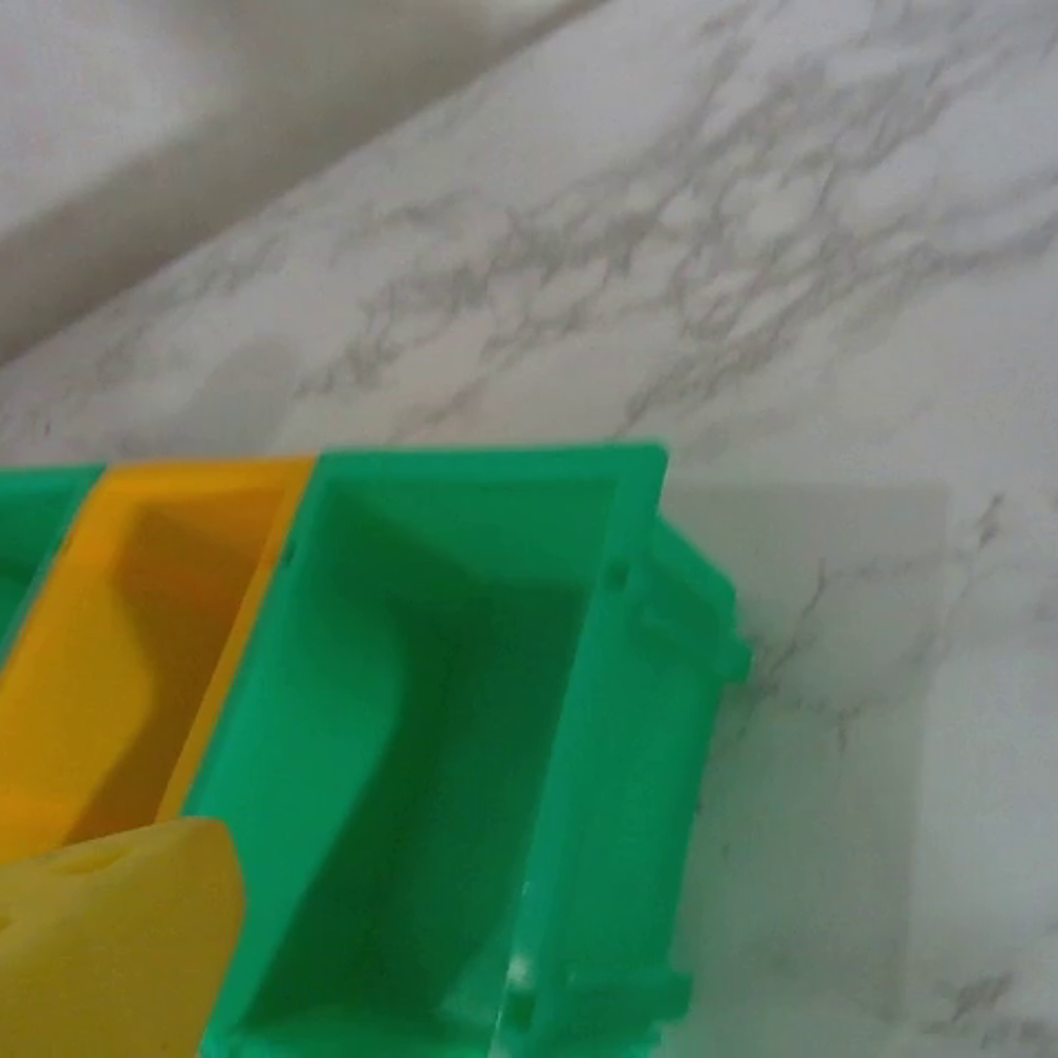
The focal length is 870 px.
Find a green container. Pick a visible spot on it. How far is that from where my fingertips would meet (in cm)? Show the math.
Where the fingertips would meet: at (666, 870), depth ≈ 9.3 cm
Green container: at (452, 765), depth ≈ 29.0 cm
Forward = object depth - fingertip depth = 29.0 - 9.3 = 19.7 cm
Right of the fingertips ≈ -7.0 cm
Down from the fingertips ≈ 4.1 cm
Total distance = √(forward² + right² + down²) = √(19.7² + (-7.0)² + 4.1²) = 21.3 cm
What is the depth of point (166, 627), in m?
0.340
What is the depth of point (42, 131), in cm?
49.1
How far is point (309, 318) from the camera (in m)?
0.449
